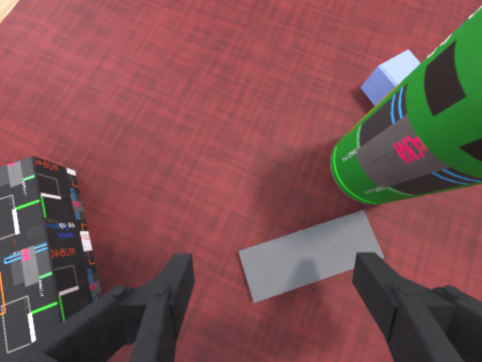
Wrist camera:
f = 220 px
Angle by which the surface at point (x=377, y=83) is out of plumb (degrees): 0
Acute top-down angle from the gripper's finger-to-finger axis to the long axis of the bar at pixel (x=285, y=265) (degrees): 17
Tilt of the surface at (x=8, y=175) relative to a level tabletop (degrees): 0
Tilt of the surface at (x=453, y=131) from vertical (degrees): 0
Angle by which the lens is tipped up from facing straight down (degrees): 13
